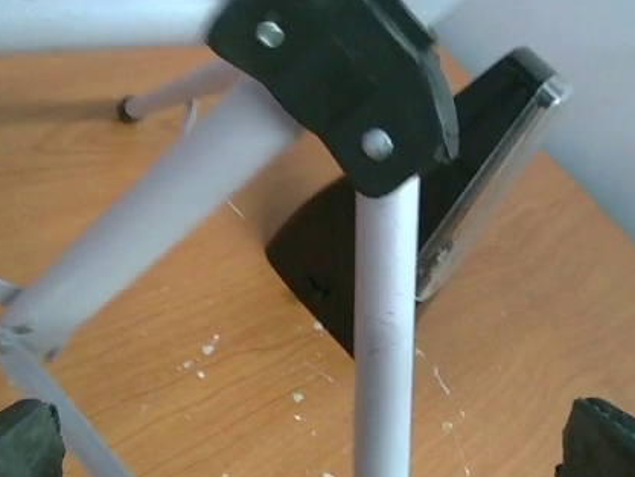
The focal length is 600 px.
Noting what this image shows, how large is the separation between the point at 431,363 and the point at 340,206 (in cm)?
13.6

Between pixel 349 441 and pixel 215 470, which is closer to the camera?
pixel 215 470

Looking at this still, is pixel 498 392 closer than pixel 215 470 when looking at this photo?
No

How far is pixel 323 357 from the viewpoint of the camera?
0.38 metres

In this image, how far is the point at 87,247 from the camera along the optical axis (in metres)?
0.15

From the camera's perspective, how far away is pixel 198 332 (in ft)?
1.13

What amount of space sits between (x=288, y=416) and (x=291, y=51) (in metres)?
0.26

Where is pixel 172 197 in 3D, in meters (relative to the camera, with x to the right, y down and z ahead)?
(-0.035, -0.010, 0.144)

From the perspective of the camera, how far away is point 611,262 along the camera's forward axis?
65.1 centimetres

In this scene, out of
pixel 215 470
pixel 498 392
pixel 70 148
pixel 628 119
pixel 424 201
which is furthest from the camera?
pixel 628 119

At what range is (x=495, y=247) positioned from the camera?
557 mm

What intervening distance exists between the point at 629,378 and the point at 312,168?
0.33 m

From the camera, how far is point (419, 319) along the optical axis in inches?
17.33

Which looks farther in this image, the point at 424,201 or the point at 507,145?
the point at 424,201

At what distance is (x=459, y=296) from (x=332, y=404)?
170 millimetres

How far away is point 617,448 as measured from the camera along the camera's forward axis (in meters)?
0.08

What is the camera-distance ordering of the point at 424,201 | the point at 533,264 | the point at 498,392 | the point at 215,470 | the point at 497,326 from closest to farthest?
the point at 215,470, the point at 424,201, the point at 498,392, the point at 497,326, the point at 533,264

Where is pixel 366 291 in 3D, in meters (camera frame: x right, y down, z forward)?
(0.011, 0.012, 0.135)

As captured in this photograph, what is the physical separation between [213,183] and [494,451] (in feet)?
1.08

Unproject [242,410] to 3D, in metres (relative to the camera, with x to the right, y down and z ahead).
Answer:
(-0.041, 0.094, 0.328)

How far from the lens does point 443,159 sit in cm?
12.3

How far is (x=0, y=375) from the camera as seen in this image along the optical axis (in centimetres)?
27.6

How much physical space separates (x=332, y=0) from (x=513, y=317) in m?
0.44
